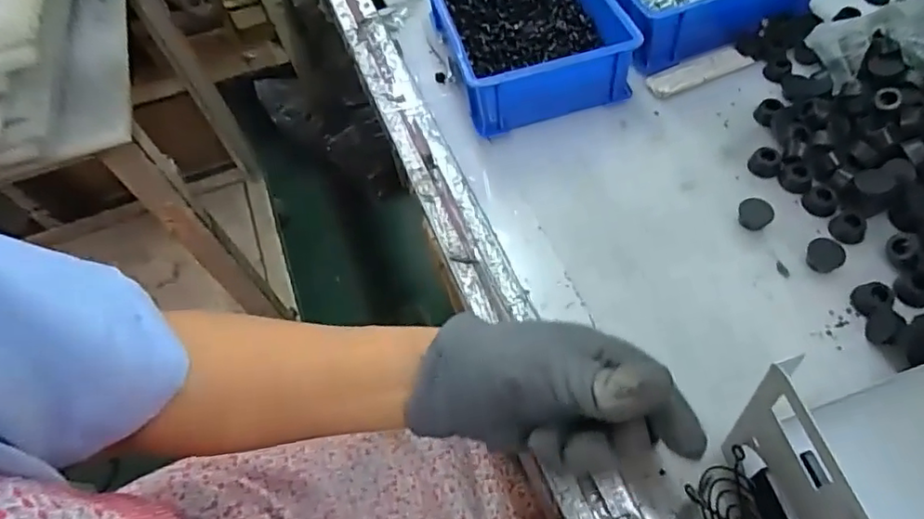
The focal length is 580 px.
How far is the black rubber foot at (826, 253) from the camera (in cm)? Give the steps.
Endpoints: (805, 256), (846, 256)
True span ≈ 2.9 cm
Apparent span = 846 - 805 = 41 px
Depth = focal length × true span / apparent span = 580 × 2.9 / 41 = 41.0 cm
